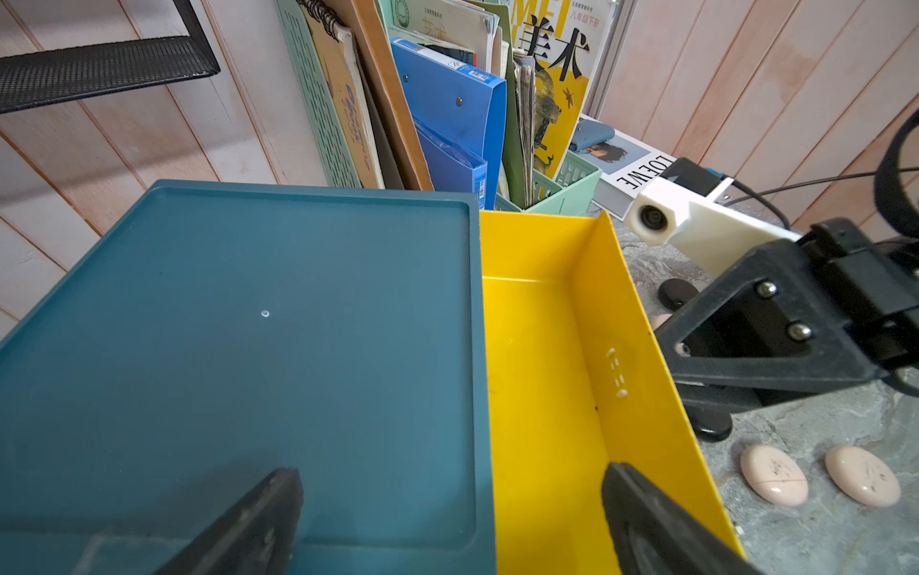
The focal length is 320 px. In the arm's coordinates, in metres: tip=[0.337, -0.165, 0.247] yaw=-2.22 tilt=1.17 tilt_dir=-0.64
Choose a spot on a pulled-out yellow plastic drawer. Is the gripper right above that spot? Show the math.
Pulled-out yellow plastic drawer: pixel (569, 336)
Where the gripper would land: (452, 489)
Gap right in the image ≈ 0.079 m
Gap up in the image ≈ 0.096 m
Image right, in the arm's axes = (cos(yaw), sin(yaw)) = (cos(-2.22), sin(-2.22)) = (-0.605, -0.797)
Image up, in the arm's axes = (-sin(yaw), cos(yaw)) = (0.797, -0.605)
Move = gap right × image right + gap up × image up = 0.079 × (-0.605, -0.797) + 0.096 × (0.797, -0.605) = (0.029, -0.121) m
Goal = tip + move = (0.337, -0.165) + (0.029, -0.121) = (0.366, -0.286) m
Length of the move = √(0.029² + (-0.121)²) = 0.124 m
Lined up (within 0.02 m)? 0.124 ≥ 0.02, so no
